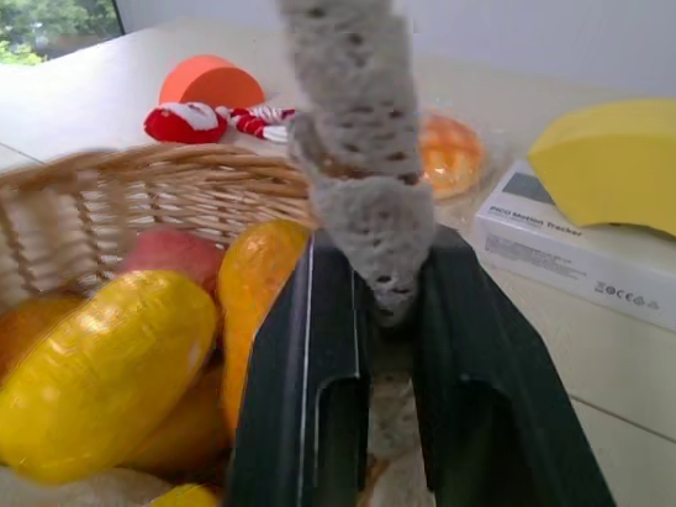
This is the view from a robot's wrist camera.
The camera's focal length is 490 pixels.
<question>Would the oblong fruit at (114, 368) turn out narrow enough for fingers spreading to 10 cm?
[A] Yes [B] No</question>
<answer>A</answer>
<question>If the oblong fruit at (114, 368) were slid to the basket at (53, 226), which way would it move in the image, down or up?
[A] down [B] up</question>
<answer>B</answer>
